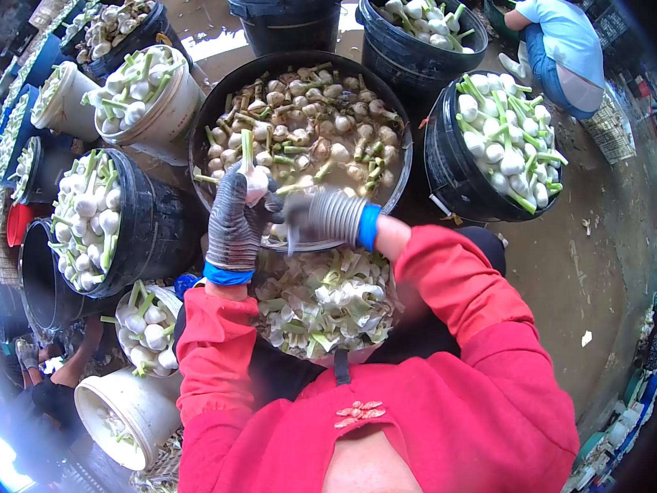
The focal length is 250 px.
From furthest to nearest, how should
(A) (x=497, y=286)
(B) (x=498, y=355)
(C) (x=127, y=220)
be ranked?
(C) (x=127, y=220)
(A) (x=497, y=286)
(B) (x=498, y=355)

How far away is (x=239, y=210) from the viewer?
0.267 metres

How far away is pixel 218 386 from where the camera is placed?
26.5 cm

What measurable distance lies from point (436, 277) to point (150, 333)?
2.018 ft

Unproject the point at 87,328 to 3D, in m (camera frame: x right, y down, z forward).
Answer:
(-1.139, 0.404, 0.739)

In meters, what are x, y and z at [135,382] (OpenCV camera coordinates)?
(-0.584, 0.429, 0.524)

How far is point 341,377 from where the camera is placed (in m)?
0.366

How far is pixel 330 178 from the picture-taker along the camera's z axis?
646mm

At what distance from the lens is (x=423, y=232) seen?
0.991 ft

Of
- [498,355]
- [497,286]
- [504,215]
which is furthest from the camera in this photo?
[504,215]

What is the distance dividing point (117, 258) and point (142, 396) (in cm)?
44.0

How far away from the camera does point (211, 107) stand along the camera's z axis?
0.611m

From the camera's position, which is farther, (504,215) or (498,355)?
(504,215)

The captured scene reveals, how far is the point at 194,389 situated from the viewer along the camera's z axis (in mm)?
252

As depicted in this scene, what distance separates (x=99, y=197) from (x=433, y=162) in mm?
800

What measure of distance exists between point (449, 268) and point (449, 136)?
0.306 m

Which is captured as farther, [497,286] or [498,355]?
[497,286]

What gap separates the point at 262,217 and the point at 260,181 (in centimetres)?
6.1

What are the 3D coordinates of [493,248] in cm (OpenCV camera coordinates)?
(25.3, 0.4, 32.7)

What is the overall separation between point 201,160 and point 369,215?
555 mm

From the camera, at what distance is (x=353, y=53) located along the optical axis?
0.809 meters

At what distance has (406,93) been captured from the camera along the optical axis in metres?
0.657
